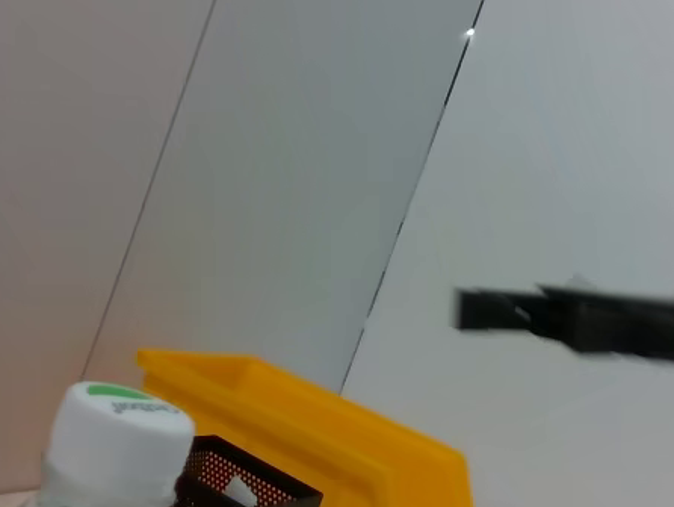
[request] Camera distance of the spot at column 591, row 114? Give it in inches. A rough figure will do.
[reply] 36
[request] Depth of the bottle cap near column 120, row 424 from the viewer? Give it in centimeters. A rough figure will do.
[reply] 21
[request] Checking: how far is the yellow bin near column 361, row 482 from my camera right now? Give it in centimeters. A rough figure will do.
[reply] 51
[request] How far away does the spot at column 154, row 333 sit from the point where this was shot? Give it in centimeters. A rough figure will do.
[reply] 68
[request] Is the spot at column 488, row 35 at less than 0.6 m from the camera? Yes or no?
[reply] no
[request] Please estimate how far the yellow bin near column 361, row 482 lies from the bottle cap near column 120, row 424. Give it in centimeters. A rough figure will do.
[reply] 32
